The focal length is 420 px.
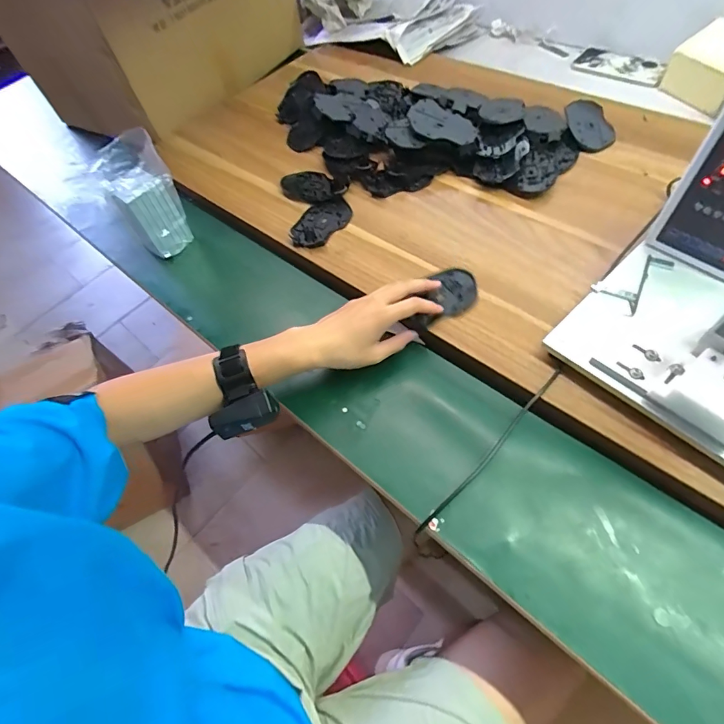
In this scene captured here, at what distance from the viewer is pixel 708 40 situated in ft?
2.444

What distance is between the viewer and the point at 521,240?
583 millimetres

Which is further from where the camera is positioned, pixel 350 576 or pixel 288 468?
pixel 288 468

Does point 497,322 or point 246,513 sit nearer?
point 497,322

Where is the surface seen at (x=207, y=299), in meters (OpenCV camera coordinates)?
(-0.234, -0.095, 0.633)

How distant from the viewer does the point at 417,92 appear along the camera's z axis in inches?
29.85

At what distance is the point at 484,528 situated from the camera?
16.53 inches

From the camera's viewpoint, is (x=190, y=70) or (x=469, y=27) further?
(x=469, y=27)

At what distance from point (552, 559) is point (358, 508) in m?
0.268

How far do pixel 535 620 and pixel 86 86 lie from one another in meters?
1.112

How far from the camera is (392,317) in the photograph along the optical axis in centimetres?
47.4

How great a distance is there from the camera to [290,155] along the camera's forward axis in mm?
750

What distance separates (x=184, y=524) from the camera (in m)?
1.182

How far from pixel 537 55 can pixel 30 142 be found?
1.121 m

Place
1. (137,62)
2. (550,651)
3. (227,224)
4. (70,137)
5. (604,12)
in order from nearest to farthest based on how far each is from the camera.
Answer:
(550,651), (227,224), (137,62), (70,137), (604,12)

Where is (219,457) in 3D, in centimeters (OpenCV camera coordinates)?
(-41.2, 27.6, 120.5)

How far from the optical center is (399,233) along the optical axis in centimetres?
60.9

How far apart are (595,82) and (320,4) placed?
0.624 m

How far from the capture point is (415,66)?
34.92 inches

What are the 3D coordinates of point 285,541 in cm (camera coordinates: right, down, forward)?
(-10.7, 25.2, 58.6)

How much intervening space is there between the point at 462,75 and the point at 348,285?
597 millimetres

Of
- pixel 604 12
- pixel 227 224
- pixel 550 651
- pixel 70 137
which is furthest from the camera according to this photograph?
pixel 604 12
